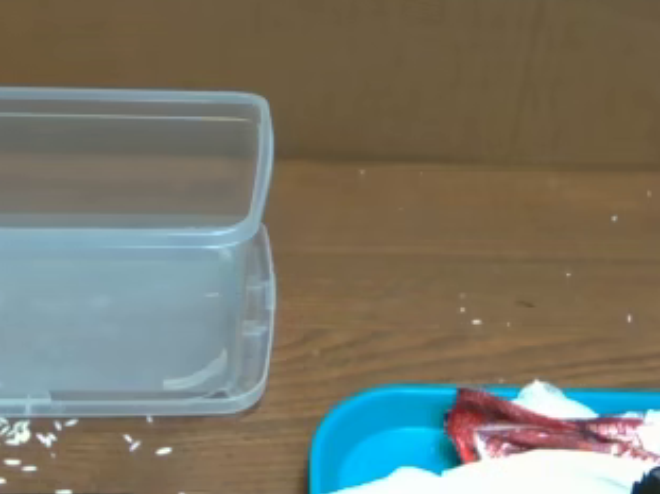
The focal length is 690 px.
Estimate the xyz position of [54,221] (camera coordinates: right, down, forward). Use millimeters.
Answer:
(-186, -17, 458)

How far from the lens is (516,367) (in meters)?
0.382

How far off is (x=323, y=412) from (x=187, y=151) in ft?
0.605

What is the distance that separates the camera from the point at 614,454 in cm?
29.9

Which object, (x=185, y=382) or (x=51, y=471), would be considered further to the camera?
(x=185, y=382)

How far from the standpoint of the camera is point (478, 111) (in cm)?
59.1

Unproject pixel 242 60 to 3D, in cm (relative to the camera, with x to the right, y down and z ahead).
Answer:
(-7.1, -15.1, 55.7)

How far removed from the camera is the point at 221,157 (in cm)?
42.8

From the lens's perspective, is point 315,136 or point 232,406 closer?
point 232,406

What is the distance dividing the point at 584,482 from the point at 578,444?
0.099ft

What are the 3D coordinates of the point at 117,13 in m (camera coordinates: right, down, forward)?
(-0.166, -0.182, 0.532)

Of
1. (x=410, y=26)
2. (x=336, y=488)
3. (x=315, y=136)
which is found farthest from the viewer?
(x=315, y=136)

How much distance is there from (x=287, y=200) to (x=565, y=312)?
0.224 m

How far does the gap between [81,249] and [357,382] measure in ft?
0.534

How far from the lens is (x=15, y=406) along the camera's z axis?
32.6 cm

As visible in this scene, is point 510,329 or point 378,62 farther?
point 378,62

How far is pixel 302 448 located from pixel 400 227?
22.8 cm

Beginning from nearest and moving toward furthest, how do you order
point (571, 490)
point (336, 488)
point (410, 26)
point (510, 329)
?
1. point (571, 490)
2. point (336, 488)
3. point (510, 329)
4. point (410, 26)

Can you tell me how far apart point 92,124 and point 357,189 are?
22.3 cm

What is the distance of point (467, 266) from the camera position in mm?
470

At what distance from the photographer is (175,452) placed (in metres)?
0.315

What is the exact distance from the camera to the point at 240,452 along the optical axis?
0.317 metres

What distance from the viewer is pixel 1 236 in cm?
26.8
